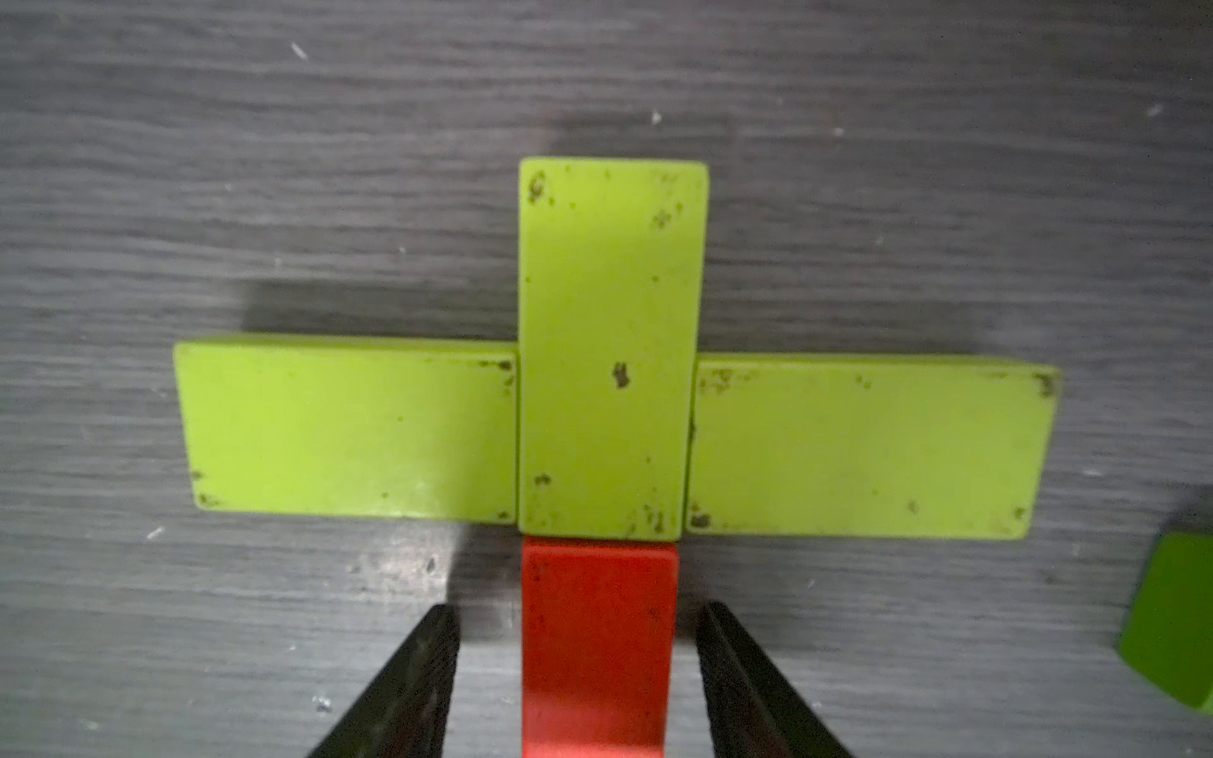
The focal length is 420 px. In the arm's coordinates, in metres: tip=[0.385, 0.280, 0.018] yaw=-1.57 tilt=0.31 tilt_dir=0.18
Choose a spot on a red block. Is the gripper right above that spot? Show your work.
Red block: pixel (598, 642)
Spot straight below the gripper: (587, 624)
Offset right in the image ≈ 0.003 m
Offset up in the image ≈ 0.009 m (measured parallel to the ground, though from here the point appears below the landing spot)
Image right, in the arm's axes = (cos(yaw), sin(yaw)) = (cos(-1.57), sin(-1.57)) = (0.001, -1.000)
Image up, in the arm's axes = (-sin(yaw), cos(yaw)) = (1.000, 0.001)
Move = offset right × image right + offset up × image up = 0.003 × (0.001, -1.000) + 0.009 × (1.000, 0.001) = (0.009, -0.003) m
Goal = tip + move = (0.385, 0.280) + (0.009, -0.003) = (0.394, 0.277) m
Length of the move = √(0.009² + (-0.003)²) = 0.009 m
Lined up (within 0.02 m)? 0.009 < 0.02, so yes
